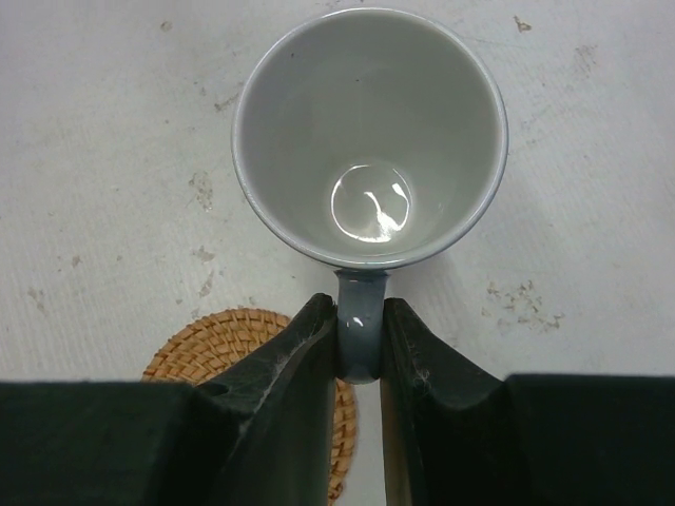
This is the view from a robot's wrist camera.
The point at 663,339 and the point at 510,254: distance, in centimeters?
8.1 cm
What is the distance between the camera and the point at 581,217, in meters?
0.220 m
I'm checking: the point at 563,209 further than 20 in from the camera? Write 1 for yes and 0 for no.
0
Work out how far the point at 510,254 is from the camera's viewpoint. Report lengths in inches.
8.7 in
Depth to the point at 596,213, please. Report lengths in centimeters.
21.9 cm
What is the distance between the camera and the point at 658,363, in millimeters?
204 mm
